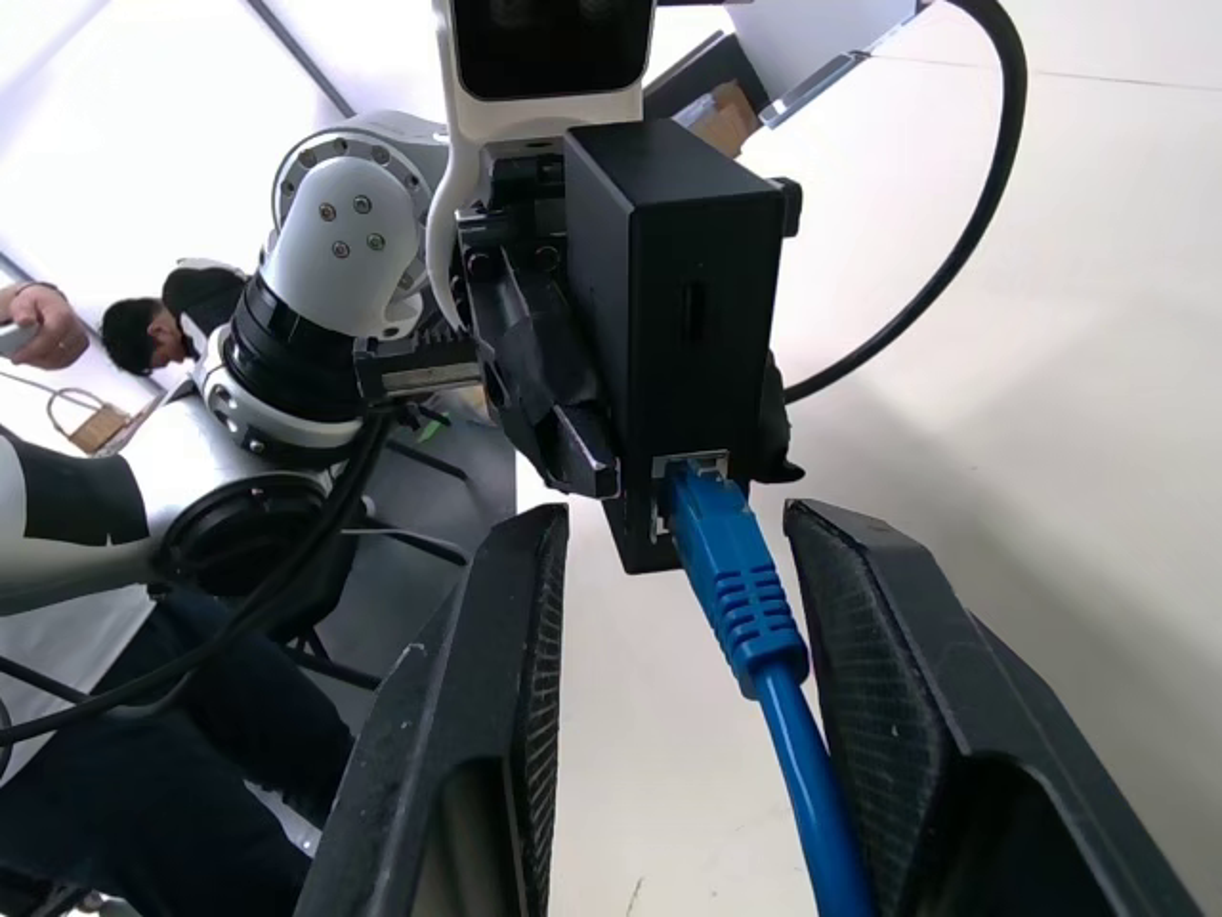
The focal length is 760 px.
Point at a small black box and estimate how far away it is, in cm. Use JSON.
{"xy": [676, 230], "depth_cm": 9.5}
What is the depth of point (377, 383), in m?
0.186
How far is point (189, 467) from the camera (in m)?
0.275
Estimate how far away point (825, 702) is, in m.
0.086
